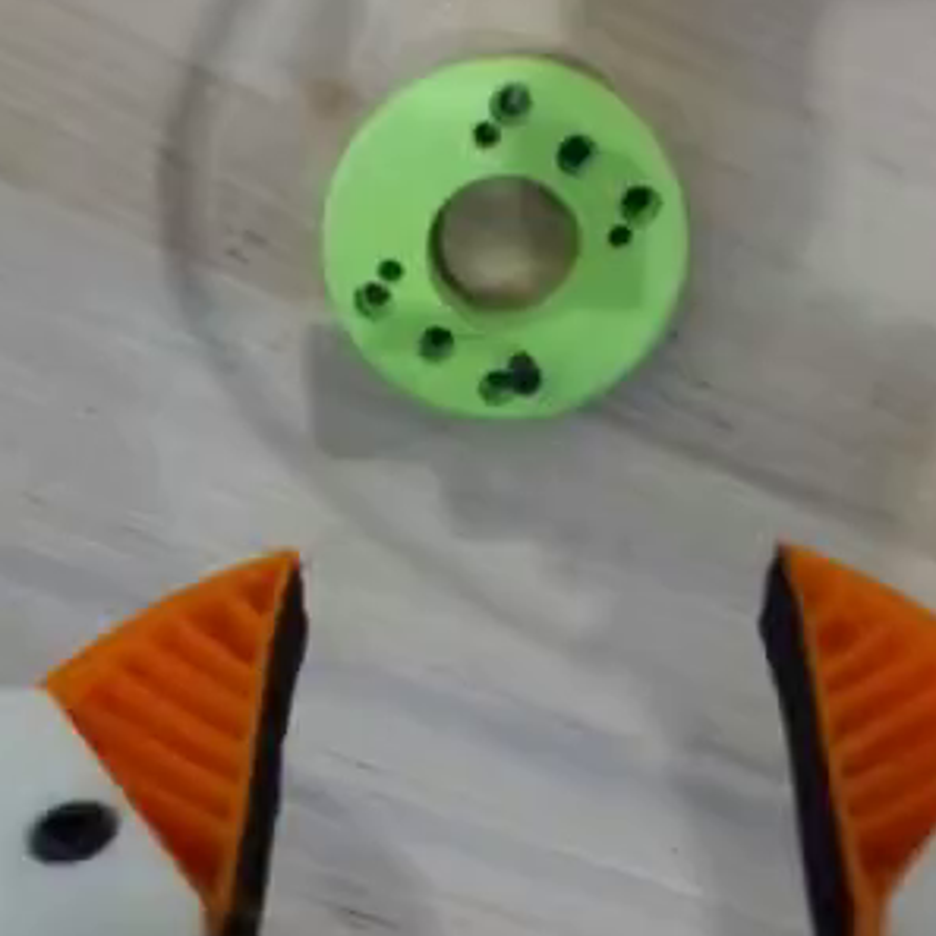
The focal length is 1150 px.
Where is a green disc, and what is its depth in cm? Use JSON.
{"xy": [512, 118], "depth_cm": 27.0}
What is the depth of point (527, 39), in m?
0.28
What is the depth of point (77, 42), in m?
0.28
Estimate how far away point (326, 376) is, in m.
0.31
